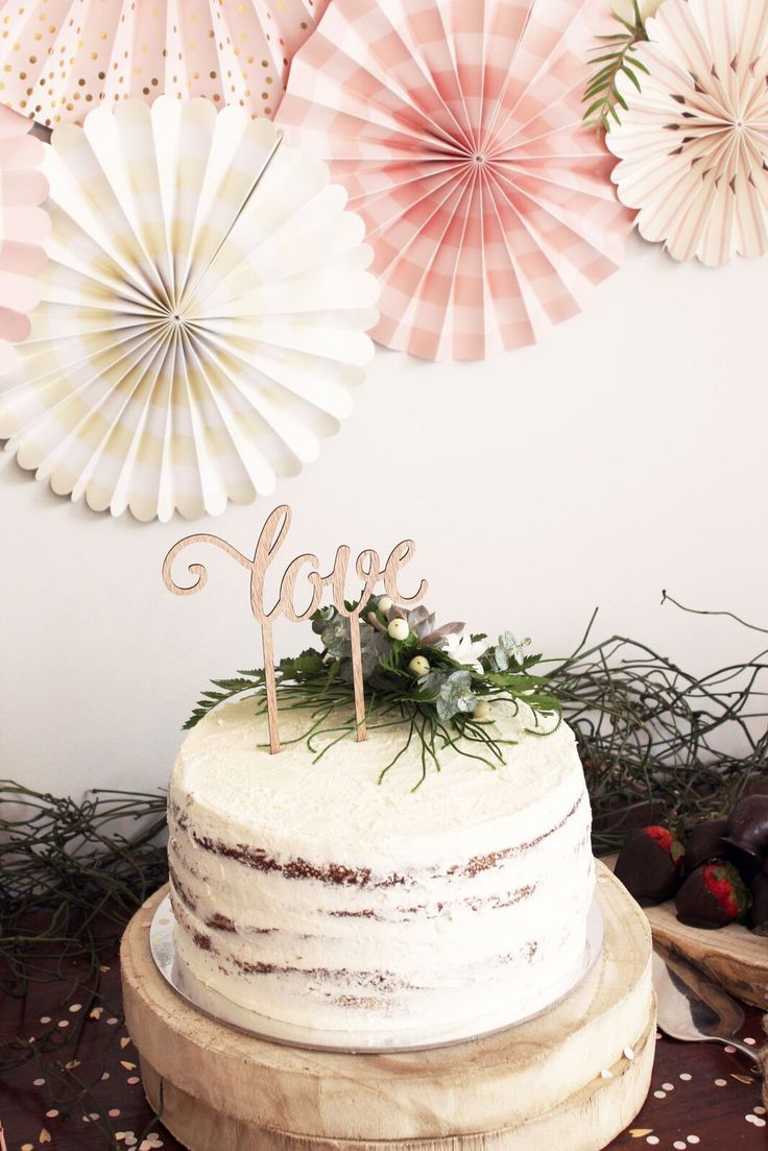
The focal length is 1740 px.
1. The wooden cake topper at (289, 588) to the frosted white cake at (377, 874), how far?
a) 6.3in b) 11.8in
a
2. The chocolate covered strawberry at (649, 864) to the metal serving utensil at (694, 1005), how far?
a) 7.7in b) 3.6in c) 1.7in d) 0.8in
b
3. Point (111, 294) to point (600, 455), how far?
a) 14.0in b) 5.4in c) 8.7in d) 3.3in
a
4. Point (183, 298) to point (211, 934), how far?
a) 30.6in b) 14.6in
b
5. Looking at this photo, what's the depth of the metal serving utensil?
a) 37.0in b) 10.7in c) 68.7in d) 19.9in
a
6. Looking at this photo, is point (111, 294) or point (211, 934) farther from where the picture was taken?
a) point (211, 934) b) point (111, 294)
b
7. Which sits further from the lens, the frosted white cake or the chocolate covered strawberry at (649, 864)?
a) the chocolate covered strawberry b) the frosted white cake
a
8. Tell me: point (600, 455) or the wooden cake topper, which is nearer the camera?
a) point (600, 455) b) the wooden cake topper
b
